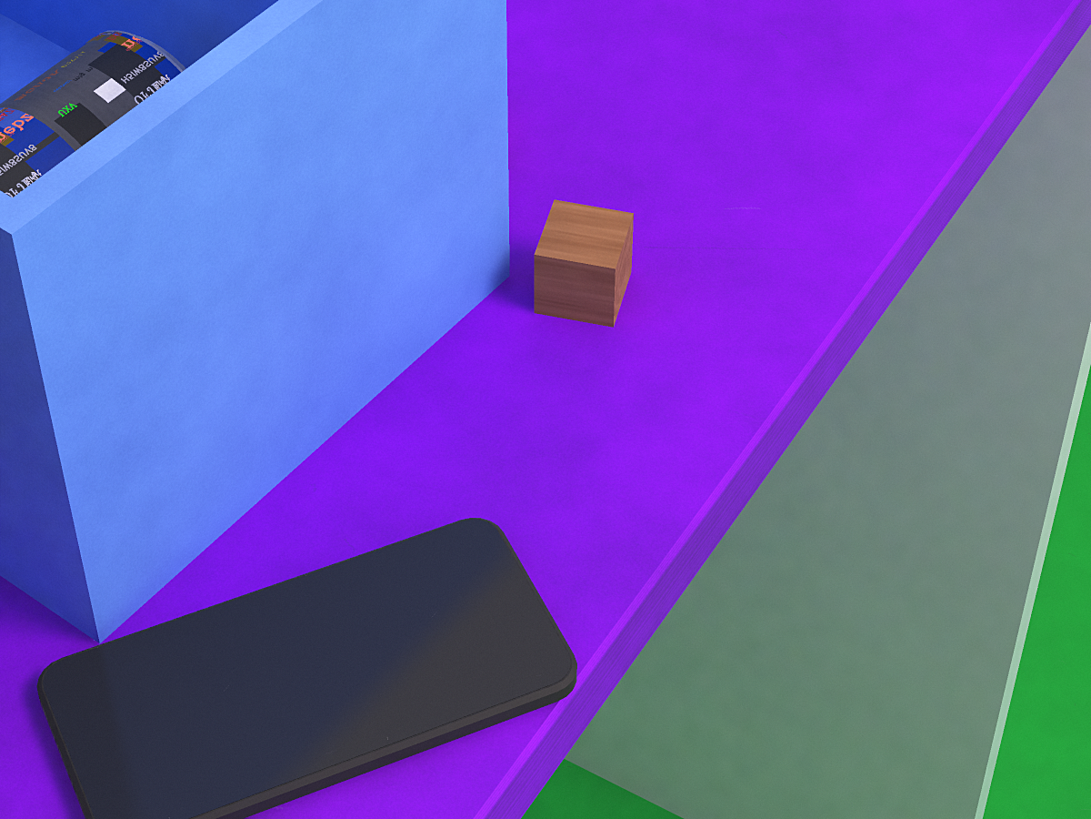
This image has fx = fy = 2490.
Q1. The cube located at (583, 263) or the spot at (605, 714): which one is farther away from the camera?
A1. the spot at (605, 714)

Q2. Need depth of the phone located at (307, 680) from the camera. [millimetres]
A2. 731 millimetres

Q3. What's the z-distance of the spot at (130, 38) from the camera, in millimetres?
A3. 836 millimetres

